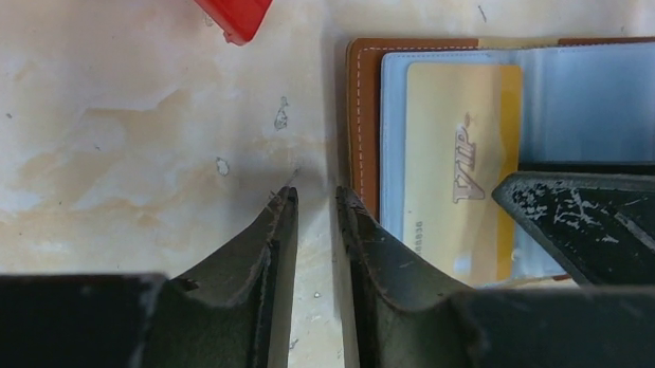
Query: Before grasping, the arm should get the gold card @ [464, 96] into the image centre. Should the camera yaw right or left?
(A) right
(B) left
Result: (A) right
Query: To set a sponge in the same half of the image as the gold card @ [464, 96], should the robot put it in the right or left half?
(A) right
(B) left
Result: (A) right
